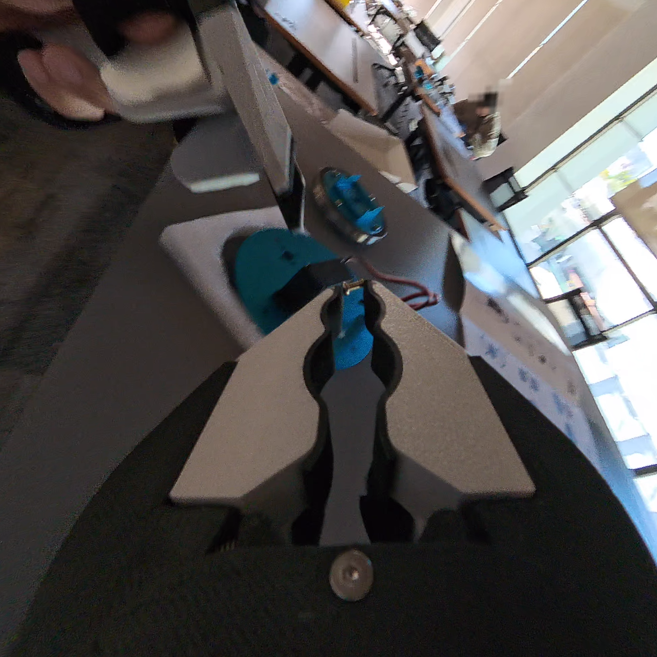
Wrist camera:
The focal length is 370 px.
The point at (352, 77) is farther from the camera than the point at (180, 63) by 2.04 meters.
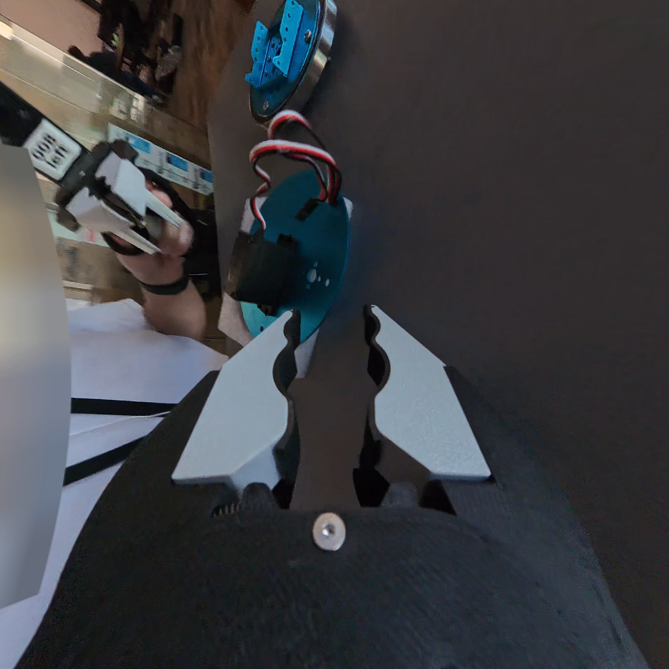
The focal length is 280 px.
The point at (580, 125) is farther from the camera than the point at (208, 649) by 0.06 meters.
